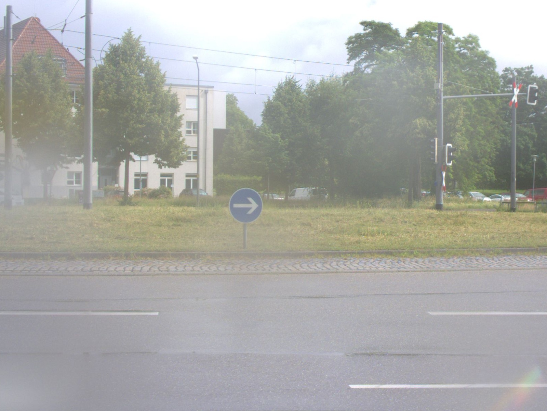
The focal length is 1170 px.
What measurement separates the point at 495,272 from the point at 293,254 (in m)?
3.36

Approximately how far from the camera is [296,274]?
56.5 ft

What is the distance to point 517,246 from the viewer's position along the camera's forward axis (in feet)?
69.9

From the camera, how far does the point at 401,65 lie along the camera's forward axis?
79.0 metres

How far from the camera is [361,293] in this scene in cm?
1476

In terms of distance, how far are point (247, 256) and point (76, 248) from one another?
2.82m

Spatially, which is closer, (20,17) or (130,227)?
(130,227)

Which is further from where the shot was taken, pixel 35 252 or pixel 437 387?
pixel 35 252

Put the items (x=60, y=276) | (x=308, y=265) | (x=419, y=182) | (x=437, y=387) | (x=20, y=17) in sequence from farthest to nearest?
(x=419, y=182) → (x=20, y=17) → (x=308, y=265) → (x=60, y=276) → (x=437, y=387)

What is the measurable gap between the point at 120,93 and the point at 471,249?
2368 inches

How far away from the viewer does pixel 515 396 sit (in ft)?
27.7

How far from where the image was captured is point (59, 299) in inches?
538

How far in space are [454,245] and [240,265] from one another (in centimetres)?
496

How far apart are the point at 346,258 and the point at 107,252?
3978 mm

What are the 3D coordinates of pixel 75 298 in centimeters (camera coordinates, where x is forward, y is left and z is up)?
(1379, 232, -109)

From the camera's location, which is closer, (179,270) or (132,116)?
(179,270)

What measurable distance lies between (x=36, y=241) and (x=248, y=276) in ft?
16.1

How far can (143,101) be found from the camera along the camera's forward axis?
7833cm

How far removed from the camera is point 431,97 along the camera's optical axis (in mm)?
76384

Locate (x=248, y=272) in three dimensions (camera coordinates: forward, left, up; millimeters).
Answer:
(17082, 362, -965)

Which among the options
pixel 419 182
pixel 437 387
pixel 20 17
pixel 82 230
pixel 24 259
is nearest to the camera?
pixel 437 387

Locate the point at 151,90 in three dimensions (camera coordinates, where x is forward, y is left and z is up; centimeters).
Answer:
(7940, 828, 773)

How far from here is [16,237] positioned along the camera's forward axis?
2105 centimetres
